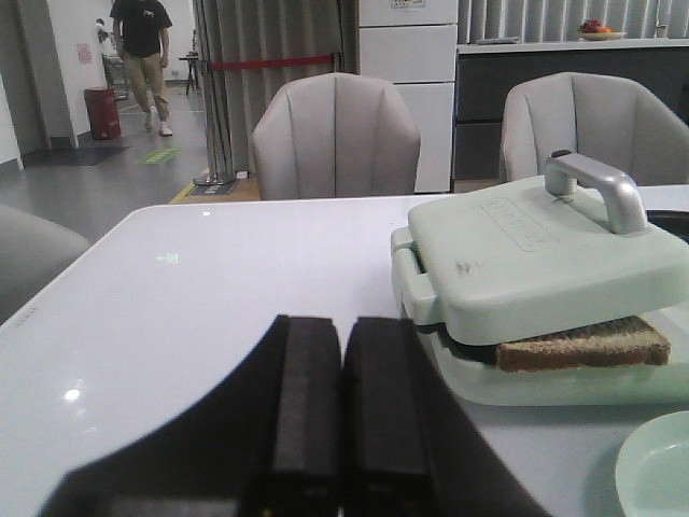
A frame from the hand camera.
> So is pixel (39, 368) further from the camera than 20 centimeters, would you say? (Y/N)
Y
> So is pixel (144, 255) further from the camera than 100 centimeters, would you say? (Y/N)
N
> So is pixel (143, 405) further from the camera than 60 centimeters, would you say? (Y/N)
N
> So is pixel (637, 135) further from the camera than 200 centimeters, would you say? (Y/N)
N
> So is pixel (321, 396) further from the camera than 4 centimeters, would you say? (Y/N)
Y
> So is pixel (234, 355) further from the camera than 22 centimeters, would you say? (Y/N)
Y
